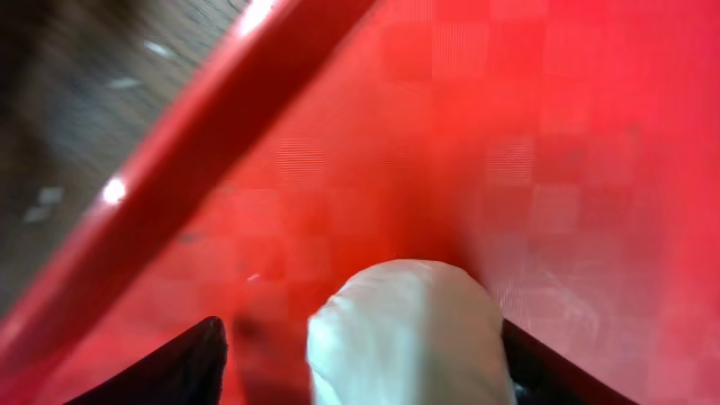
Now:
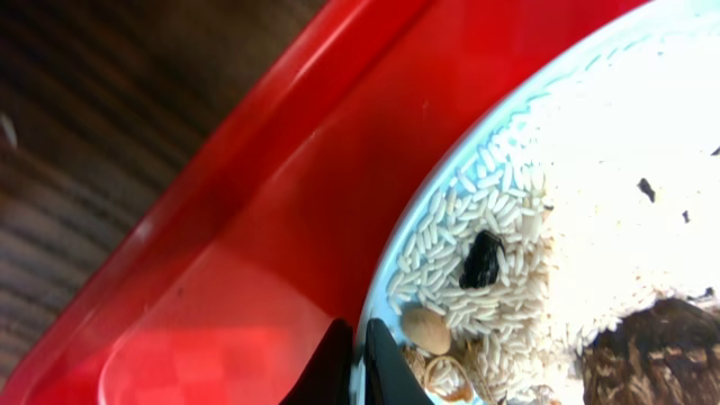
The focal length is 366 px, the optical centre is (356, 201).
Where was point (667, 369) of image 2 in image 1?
out of view
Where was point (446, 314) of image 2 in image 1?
out of view
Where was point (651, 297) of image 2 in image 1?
out of view
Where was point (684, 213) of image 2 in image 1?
out of view
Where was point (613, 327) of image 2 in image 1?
out of view
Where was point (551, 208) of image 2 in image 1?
out of view
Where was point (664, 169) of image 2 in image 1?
out of view
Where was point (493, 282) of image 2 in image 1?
out of view
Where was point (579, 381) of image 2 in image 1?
out of view
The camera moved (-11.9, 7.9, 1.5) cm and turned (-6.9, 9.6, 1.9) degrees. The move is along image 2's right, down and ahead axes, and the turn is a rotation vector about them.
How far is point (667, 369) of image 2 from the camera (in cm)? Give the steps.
In image 1: out of view, so can't triangulate
Estimated depth ≈ 9.4 cm
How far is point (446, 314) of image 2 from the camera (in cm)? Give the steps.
In image 1: out of view, so can't triangulate
Estimated depth ≈ 9.4 cm
